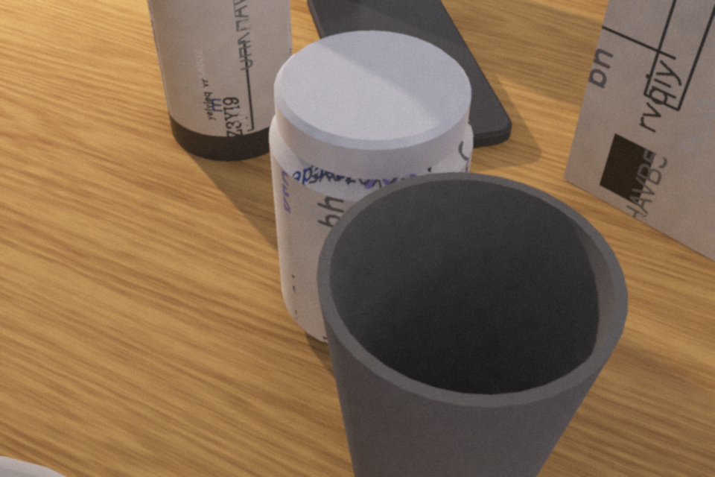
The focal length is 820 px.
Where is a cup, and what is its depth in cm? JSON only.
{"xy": [465, 324], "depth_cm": 25.0}
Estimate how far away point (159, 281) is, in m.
0.328
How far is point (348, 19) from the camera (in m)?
0.450
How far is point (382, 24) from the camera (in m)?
0.447
